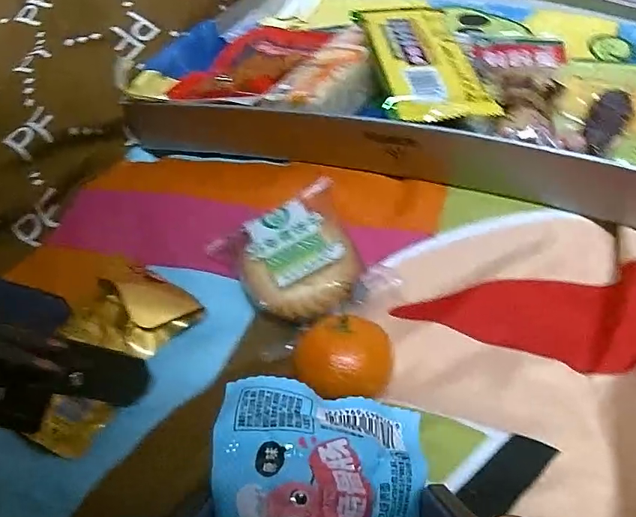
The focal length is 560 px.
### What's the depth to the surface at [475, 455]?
approx. 16.7 cm

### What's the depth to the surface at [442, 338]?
approx. 21.7 cm

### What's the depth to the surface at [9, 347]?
approx. 12.7 cm

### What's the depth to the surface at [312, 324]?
approx. 20.6 cm

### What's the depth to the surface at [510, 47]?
approx. 32.4 cm

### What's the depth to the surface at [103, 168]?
approx. 31.8 cm

